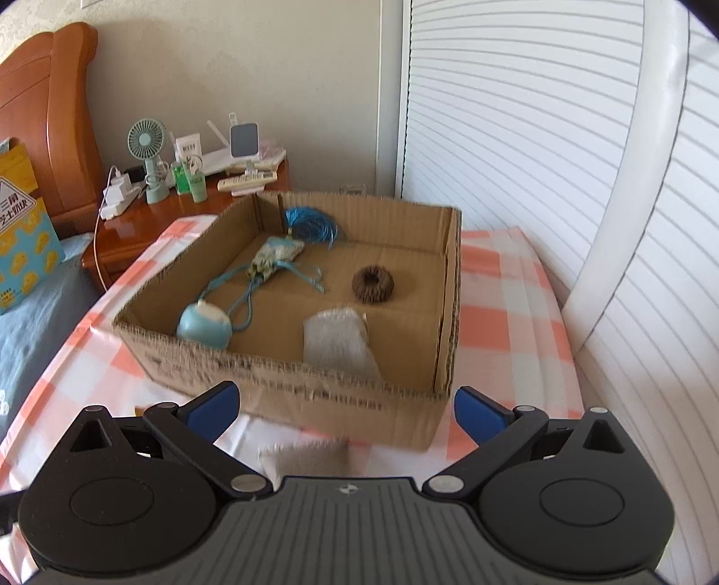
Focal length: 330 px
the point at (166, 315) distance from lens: 28.1 cm
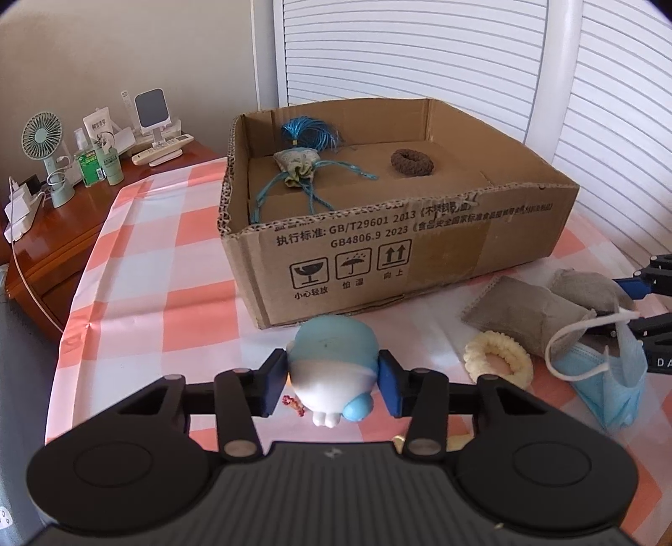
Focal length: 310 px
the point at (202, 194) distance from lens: 31.7 cm
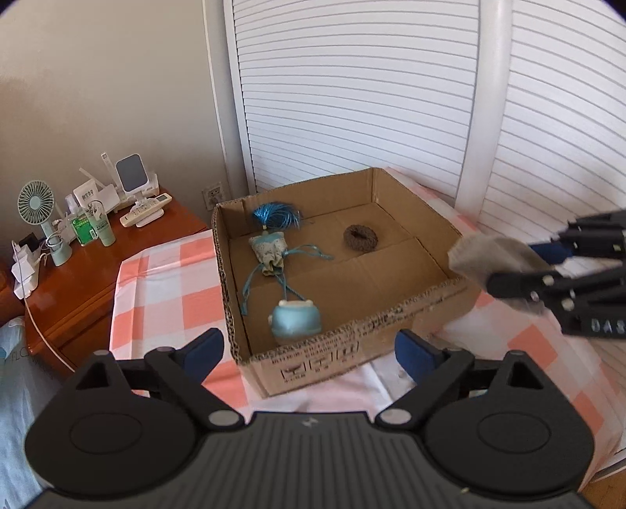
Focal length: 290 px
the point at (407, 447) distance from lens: 5.0 cm
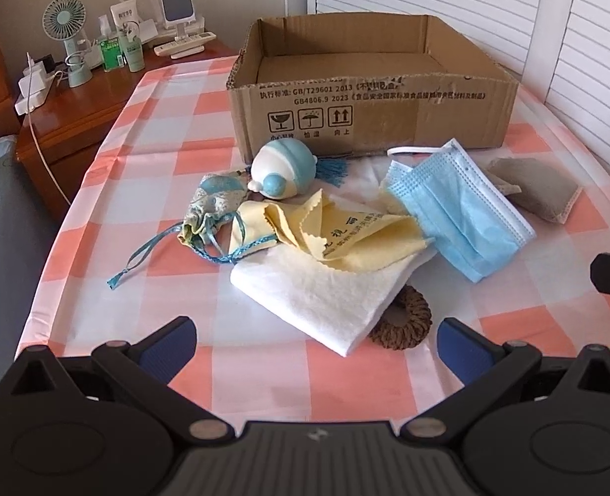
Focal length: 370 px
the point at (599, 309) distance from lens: 20.4 cm
